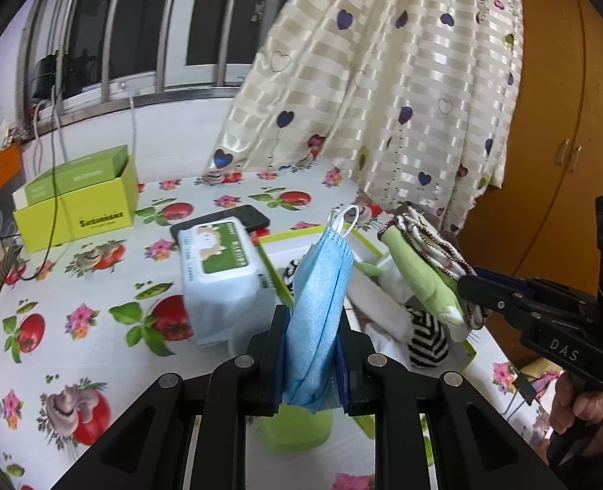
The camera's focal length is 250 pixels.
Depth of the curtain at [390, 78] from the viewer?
The curtain at [390, 78] sits 19.7 inches from the camera.
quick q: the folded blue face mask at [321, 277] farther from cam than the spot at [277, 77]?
no
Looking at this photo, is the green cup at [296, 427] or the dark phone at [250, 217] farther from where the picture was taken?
For the green cup at [296, 427] versus the dark phone at [250, 217], the deeper object is the dark phone.
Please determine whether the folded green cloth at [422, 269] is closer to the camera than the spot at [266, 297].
yes
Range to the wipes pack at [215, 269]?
The picture puts the wipes pack at [215, 269] at a depth of 9.3 inches.
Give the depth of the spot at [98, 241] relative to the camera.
The spot at [98, 241] sits 13.1 inches from the camera.
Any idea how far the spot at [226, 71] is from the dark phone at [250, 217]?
In the real scene, the spot at [226, 71] and the dark phone at [250, 217] are separated by 15.1 inches, point to point.
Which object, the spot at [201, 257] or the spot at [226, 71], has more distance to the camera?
As for the spot at [201, 257] and the spot at [226, 71], the farther away is the spot at [226, 71].
